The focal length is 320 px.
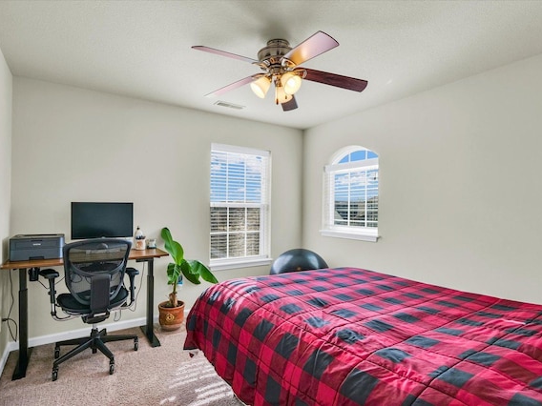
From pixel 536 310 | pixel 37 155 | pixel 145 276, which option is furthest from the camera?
pixel 145 276

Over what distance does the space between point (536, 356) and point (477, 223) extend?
189cm

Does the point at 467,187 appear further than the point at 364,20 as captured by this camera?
Yes

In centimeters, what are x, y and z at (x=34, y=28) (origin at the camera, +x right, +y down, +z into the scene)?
(-163, -121, 220)

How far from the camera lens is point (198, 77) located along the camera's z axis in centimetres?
298

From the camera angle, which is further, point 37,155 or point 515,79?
point 37,155

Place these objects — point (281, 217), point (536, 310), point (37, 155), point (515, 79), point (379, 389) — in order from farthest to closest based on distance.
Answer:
point (281, 217), point (37, 155), point (515, 79), point (536, 310), point (379, 389)

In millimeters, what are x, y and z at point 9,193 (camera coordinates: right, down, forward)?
(-2395, -83, 2912)

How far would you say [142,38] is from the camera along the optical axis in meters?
2.30

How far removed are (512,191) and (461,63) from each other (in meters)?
1.15

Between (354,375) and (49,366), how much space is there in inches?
108

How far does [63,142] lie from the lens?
10.6ft

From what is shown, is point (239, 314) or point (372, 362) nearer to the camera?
point (372, 362)

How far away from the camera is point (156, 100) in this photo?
368 cm

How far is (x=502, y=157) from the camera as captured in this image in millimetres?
2711

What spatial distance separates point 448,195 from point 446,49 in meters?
1.36

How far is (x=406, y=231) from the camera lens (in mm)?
3476

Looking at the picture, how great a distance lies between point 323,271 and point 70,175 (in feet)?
8.89

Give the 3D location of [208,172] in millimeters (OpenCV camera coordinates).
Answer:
(-805, -400, 4106)

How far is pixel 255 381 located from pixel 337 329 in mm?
488

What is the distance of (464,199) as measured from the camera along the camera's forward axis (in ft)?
9.76

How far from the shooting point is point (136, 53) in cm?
253

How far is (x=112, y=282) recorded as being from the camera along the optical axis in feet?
9.15
